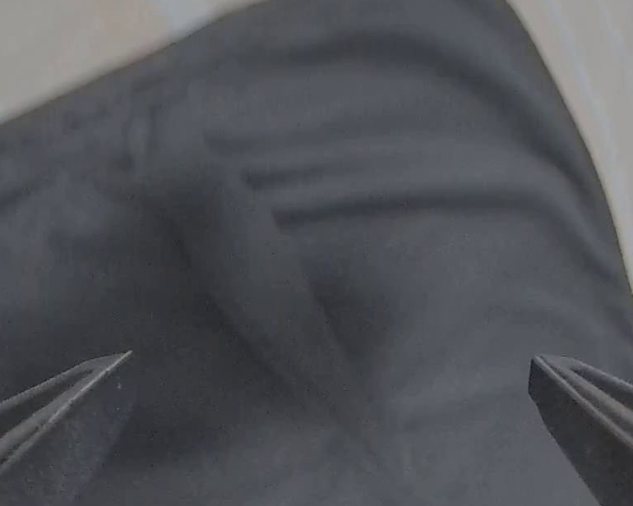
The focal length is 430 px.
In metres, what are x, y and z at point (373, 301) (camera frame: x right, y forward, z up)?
(0.023, 0.176, -0.020)

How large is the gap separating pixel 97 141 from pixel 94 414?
3.22 inches

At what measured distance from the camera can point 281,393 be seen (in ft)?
0.525

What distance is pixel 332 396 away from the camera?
0.170 meters

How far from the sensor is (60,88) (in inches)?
4.63

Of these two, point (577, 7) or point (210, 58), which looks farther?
point (577, 7)

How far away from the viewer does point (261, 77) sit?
0.144 m

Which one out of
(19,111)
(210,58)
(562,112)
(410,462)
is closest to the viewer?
(19,111)

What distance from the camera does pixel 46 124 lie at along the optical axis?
0.116 m

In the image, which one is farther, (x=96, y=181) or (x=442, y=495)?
(x=442, y=495)

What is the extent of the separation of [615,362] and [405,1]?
11.45 inches

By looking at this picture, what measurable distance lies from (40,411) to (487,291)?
0.626ft

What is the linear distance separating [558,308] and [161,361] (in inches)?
8.51

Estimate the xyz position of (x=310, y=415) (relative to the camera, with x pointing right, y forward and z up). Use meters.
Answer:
(-0.003, 0.167, -0.064)

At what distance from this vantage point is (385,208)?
17.3 cm

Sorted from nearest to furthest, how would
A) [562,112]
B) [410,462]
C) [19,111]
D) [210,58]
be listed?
[19,111]
[210,58]
[410,462]
[562,112]

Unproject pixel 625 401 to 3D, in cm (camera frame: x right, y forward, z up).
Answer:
(5.8, 7.0, -3.1)

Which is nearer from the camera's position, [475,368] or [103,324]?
[103,324]

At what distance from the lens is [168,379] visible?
0.462 ft

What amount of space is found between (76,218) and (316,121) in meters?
0.090

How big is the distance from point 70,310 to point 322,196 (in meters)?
0.095

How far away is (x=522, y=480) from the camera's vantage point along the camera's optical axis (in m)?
0.239

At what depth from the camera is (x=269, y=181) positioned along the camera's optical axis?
0.150 metres
